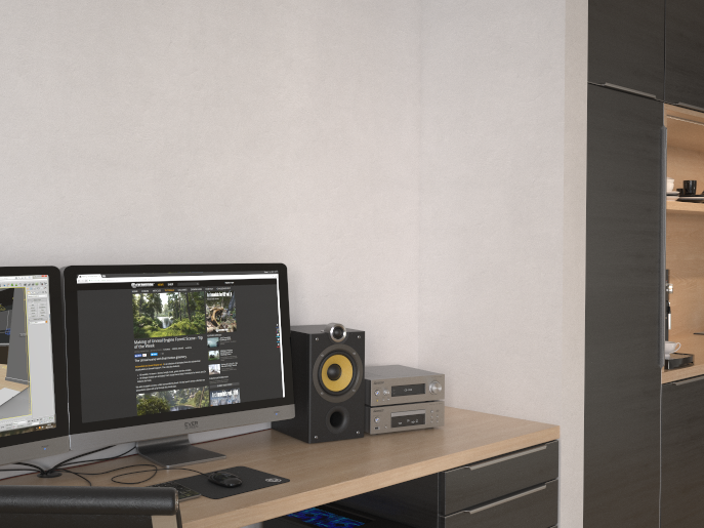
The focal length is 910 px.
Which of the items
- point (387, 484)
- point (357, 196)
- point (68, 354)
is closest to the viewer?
point (68, 354)

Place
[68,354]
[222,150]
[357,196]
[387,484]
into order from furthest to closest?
[357,196] > [222,150] > [387,484] > [68,354]

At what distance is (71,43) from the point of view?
7.69 ft

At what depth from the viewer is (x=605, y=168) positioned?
10.6ft

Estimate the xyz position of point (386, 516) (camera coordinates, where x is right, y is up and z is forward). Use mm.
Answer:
(102, -751, 2743)

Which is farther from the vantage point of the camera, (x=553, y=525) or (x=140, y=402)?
(x=553, y=525)

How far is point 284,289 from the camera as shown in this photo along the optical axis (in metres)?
2.71

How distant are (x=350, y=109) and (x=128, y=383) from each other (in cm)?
130

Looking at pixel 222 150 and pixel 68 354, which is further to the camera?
pixel 222 150

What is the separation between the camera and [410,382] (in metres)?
2.90

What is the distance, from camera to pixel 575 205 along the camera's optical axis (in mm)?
3091

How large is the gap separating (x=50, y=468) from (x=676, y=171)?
3888 mm

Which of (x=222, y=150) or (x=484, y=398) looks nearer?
(x=222, y=150)

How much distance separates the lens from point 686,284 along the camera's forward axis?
5.19 metres

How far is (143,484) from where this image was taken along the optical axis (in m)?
2.22

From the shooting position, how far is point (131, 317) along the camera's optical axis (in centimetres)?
236

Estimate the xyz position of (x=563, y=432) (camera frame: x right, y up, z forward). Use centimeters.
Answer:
(69, -55, 306)

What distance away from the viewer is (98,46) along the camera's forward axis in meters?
2.41

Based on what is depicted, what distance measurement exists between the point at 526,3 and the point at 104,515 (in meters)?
2.38

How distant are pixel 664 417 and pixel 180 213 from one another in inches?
83.5

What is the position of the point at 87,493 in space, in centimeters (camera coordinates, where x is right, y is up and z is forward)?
(-38, -33, 130)

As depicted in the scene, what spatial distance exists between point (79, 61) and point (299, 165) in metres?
0.85

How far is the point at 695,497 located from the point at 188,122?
2.64 metres
